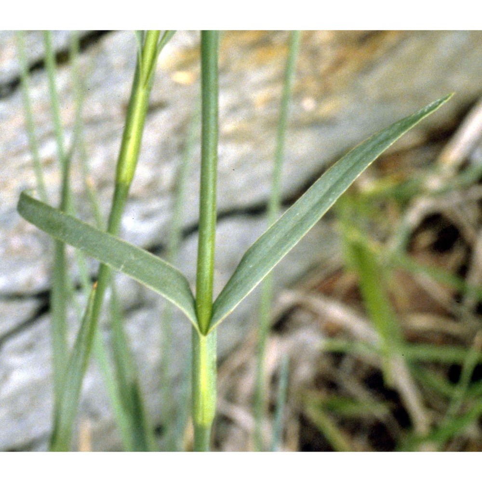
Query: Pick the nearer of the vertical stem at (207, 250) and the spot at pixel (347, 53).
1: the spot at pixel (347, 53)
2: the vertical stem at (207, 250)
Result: 2
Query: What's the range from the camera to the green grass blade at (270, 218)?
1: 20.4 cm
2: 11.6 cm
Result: 1
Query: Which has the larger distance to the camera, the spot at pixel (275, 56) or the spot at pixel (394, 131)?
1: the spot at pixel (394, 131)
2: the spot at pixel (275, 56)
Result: 2
